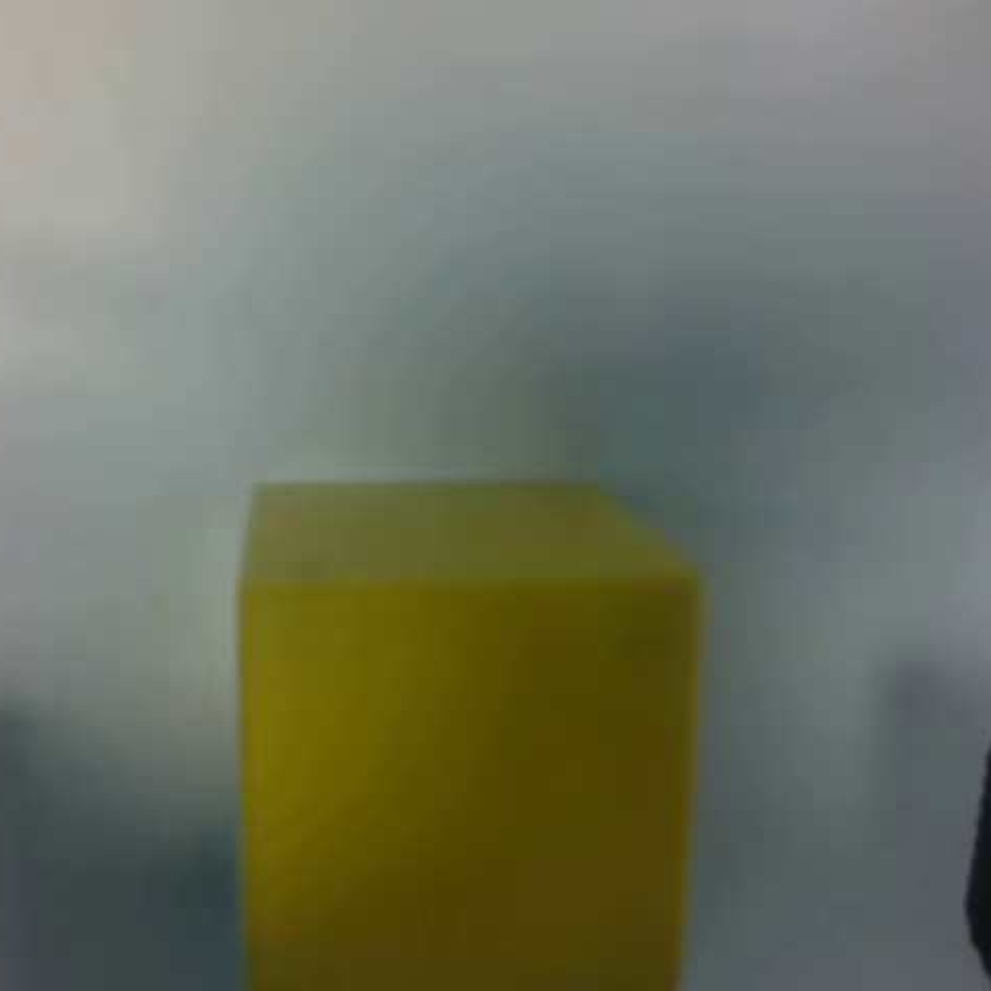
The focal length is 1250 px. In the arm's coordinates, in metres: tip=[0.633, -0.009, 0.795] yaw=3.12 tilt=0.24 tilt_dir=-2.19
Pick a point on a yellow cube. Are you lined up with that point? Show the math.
Yellow cube: pixel (471, 655)
Going straight down, the gripper lands at: (430, 810)
Offset right in the picture ≈ 0.003 m
Offset up in the picture ≈ 0.016 m
Picture right, in the arm's axes = (cos(yaw), sin(yaw)) = (cos(3.12), sin(3.12)) = (-1.000, 0.022)
Picture up, in the arm's axes = (-sin(yaw), cos(yaw)) = (-0.022, -1.000)
Move = offset right × picture right + offset up × picture up = 0.003 × (-1.000, 0.022) + 0.016 × (-0.022, -1.000) = (-0.003, -0.016) m
Goal = tip + move = (0.633, -0.009) + (-0.003, -0.016) = (0.630, -0.025) m
Length of the move = √((-0.003)² + (-0.016)²) = 0.016 m
Lined up (within 0.02 m)? 0.016 < 0.02, so yes
